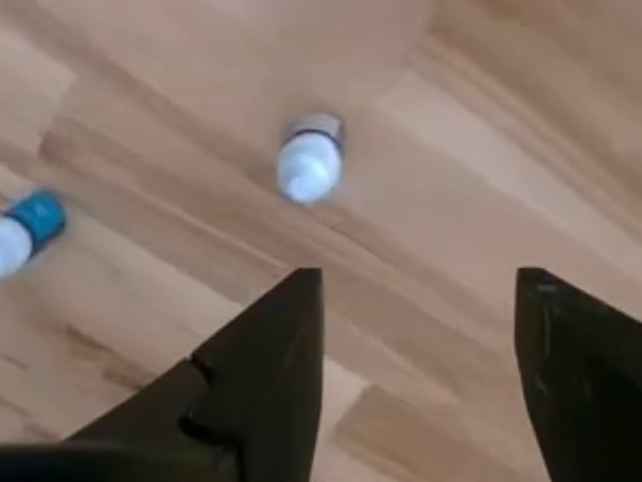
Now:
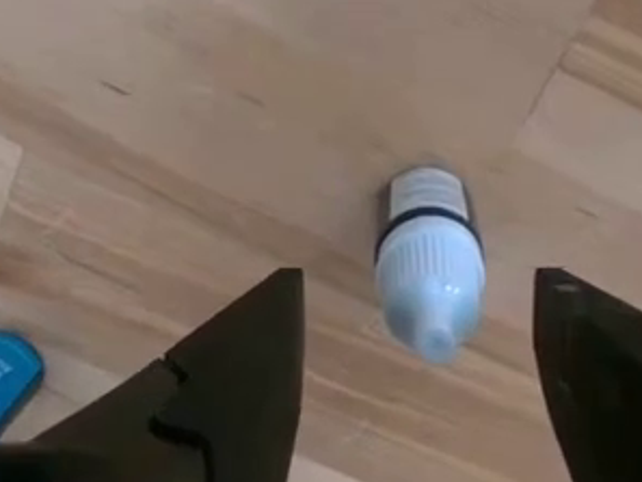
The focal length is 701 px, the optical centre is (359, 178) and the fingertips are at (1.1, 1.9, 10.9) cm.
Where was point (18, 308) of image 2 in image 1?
[54, 177]
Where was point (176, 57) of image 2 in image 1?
[182, 32]
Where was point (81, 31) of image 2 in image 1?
[126, 9]
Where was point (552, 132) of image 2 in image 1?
[395, 100]
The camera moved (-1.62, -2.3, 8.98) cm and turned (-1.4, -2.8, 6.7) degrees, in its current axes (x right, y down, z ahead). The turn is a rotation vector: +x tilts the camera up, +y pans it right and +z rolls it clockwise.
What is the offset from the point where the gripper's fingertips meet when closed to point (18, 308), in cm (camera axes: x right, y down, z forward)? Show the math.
Match in image 1: (54, 177)
Lens distortion: small
Corrected for the turn = (54, 177) rotated by (1.4, 2.8, -6.7) degrees = (95, 193)
Disparity in y = 193 − 308 = -115 px
Pixels from centre = 193 − 178 = 15 px
Depth = (focal length × move down − pixels from centre × move ahead) ÷ disparity = (701 × (-2.3) − 15 × 8.98) ÷ (-115) = (-1612.3 − 134.7) ÷ (-115) = -1747 ÷ (-115) = 15.2 cm
Right of the camera = (x − centre x) × depth ÷ focal length = (18 − 359) × 15.2 ÷ 701 = -7.4 cm
Down from the camera = (y − centre y) × depth ÷ focal length = (308 − 178) × 15.2 ÷ 701 = 2.8 cm
Offset = (right, down, depth) − fingertips = (-7.4, 2.8, 15.2) − (1.1, 1.9, 10.9) = (-8.5, 0.9, 4.3) cm
Would the fingertips close on that exact spot? no
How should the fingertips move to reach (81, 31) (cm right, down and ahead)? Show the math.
Match in image 1: (126, 9)
Lens distortion: small
Corrected for the turn = (126, 9) rotated by (1.4, 2.8, -6.7) degrees = (143, 20)
Disparity in x = 143 − 81 = 62 px
Pixels from centre = 143 − 359 = -216 px
Depth = (focal length × move right − pixels from centre × move ahead) ÷ disparity = (701 × (-1.62) − (-216) × 8.98) ÷ 62 = (-1135.62 − (-1939.68)) ÷ 62 = 804.06 ÷ 62 = 13.0 cm
Right of the camera = (x − centre x) × depth ÷ focal length = (81 − 359) × 13.0 ÷ 701 = -5.2 cm
Down from the camera = (y − centre y) × depth ÷ focal length = (31 − 178) × 13.0 ÷ 701 = -2.7 cm
Offset = (right, down, depth) − fingertips = (-5.2, -2.7, 13.0) − (1.1, 1.9, 10.9) = (-6.3, -4.6, 2.1) cm
Would the fingertips close on that exact spot? no
